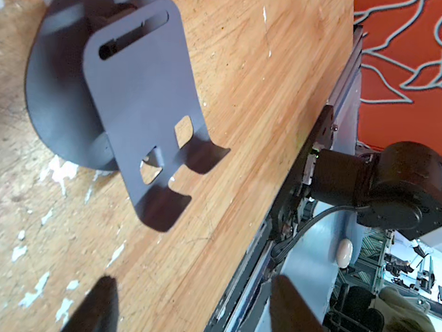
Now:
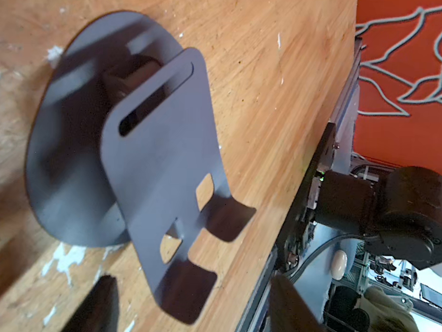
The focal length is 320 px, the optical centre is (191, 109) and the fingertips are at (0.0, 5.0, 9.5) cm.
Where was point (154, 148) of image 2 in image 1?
[133, 78]
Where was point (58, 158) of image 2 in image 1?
[53, 82]
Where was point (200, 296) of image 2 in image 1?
[175, 211]
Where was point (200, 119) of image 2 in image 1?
[176, 62]
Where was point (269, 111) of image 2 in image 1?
[256, 79]
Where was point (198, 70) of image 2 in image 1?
[173, 18]
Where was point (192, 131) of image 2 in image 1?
[168, 71]
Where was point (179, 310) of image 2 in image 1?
[159, 221]
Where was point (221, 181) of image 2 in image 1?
[200, 125]
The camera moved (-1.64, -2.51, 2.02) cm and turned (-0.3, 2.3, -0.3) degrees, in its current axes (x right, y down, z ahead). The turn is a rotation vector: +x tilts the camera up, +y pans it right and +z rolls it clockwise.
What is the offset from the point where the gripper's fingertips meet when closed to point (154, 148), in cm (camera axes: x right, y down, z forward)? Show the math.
Match in image 1: (133, 78)
Lens distortion: small
With the camera's turn undone = (133, 78) rotated by (0.3, -2.3, 0.3) degrees = (120, 76)
Disparity in y = 76 - 148 = -72 px
Pixels from centre = 76 - 109 = -33 px
Depth = (focal length * move down - pixels from centre * move ahead) / disparity = (320 * (-2.51) - (-33) * 2.02) / (-72) = (-803.2 - (-66.66)) / (-72) = -736.54 / (-72) = 10.2 cm
Right of the camera = (x - centre x) * depth / focal length = (154 - 191) * 10.2 / 320 = -1.2 cm
Down from the camera = (y - centre y) * depth / focal length = (148 - 109) * 10.2 / 320 = 1.2 cm
From the fingertips = (right, down, depth) - fingertips = (-1.2, 1.2, 10.2) - (0.0, 5.0, 9.5) = (-1.2, -3.8, 0.7) cm
Would closing now pinch that exact spot? no
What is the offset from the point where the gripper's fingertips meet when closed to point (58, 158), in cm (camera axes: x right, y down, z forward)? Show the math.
Match in image 1: (53, 82)
Lens distortion: small
With the camera's turn undone = (53, 82) rotated by (0.3, -2.3, 0.3) degrees = (38, 79)
Disparity in y = 79 - 158 = -79 px
Pixels from centre = 79 - 109 = -30 px
Depth = (focal length * move down - pixels from centre * move ahead) / disparity = (320 * (-2.51) - (-30) * 2.02) / (-79) = (-803.2 - (-60.6)) / (-79) = -742.6 / (-79) = 9.4 cm
Right of the camera = (x - centre x) * depth / focal length = (58 - 191) * 9.4 / 320 = -3.9 cm
Down from the camera = (y - centre y) * depth / focal length = (158 - 109) * 9.4 / 320 = 1.4 cm
From the fingertips = (right, down, depth) - fingertips = (-3.9, 1.4, 9.4) - (0.0, 5.0, 9.5) = (-3.9, -3.6, -0.1) cm
Would closing now pinch that exact spot? no
